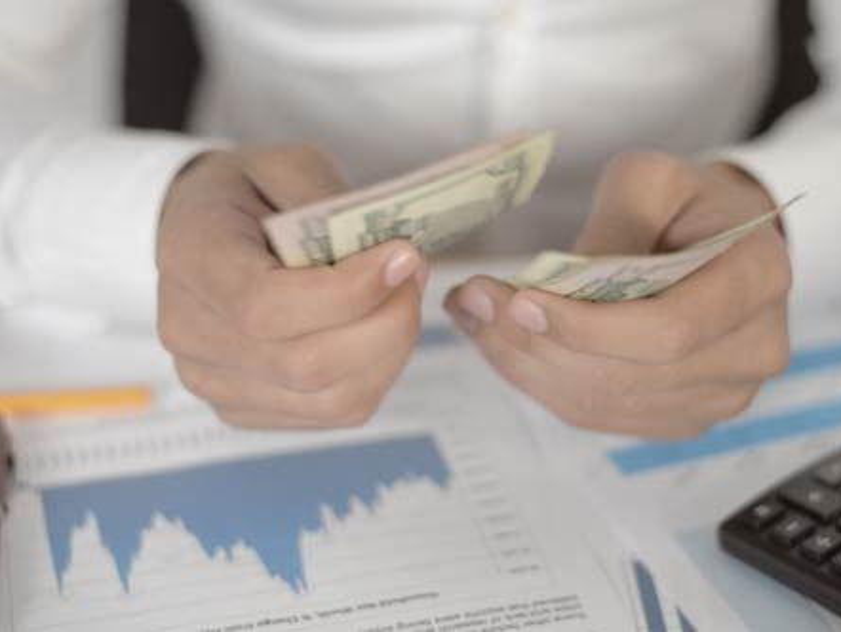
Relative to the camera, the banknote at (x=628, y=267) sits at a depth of 25.2 inches.
